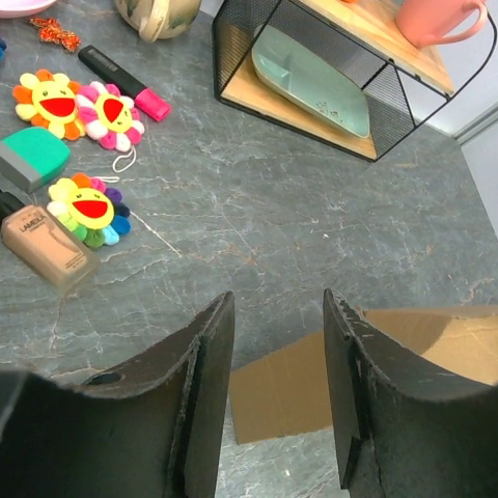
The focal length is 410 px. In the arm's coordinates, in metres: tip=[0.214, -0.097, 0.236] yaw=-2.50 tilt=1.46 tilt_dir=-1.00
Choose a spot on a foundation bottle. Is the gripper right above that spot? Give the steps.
Foundation bottle: pixel (31, 232)
Going straight down, the gripper lands at: (114, 407)
Offset right in the image ≈ -0.093 m
Offset up in the image ≈ 0.107 m
Image right, in the arm's axes = (cos(yaw), sin(yaw)) = (cos(-2.50), sin(-2.50)) = (-0.801, -0.598)
Image up, in the arm's axes = (-sin(yaw), cos(yaw)) = (0.598, -0.801)
Move = offset right × image right + offset up × image up = -0.093 × (-0.801, -0.598) + 0.107 × (0.598, -0.801) = (0.138, -0.030) m
Goal = tip + move = (0.214, -0.097) + (0.138, -0.030) = (0.352, -0.127) m
Distance to move = √(0.138² + (-0.030)²) = 0.141 m
Lined up (within 0.02 m)? 0.141 ≥ 0.02, so no
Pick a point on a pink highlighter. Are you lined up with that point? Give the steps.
Pink highlighter: pixel (103, 66)
Going straight down, the gripper lands at: (114, 407)
Offset right in the image ≈ -0.090 m
Offset up in the image ≈ 0.332 m
Image right, in the arm's axes = (cos(yaw), sin(yaw)) = (cos(-2.50), sin(-2.50)) = (-0.801, -0.598)
Image up, in the arm's axes = (-sin(yaw), cos(yaw)) = (0.598, -0.801)
Move = offset right × image right + offset up × image up = -0.090 × (-0.801, -0.598) + 0.332 × (0.598, -0.801) = (0.271, -0.212) m
Goal = tip + move = (0.214, -0.097) + (0.271, -0.212) = (0.485, -0.309) m
Distance to move = √(0.271² + (-0.212)²) = 0.344 m
Lined up (within 0.02 m)? 0.344 ≥ 0.02, so no
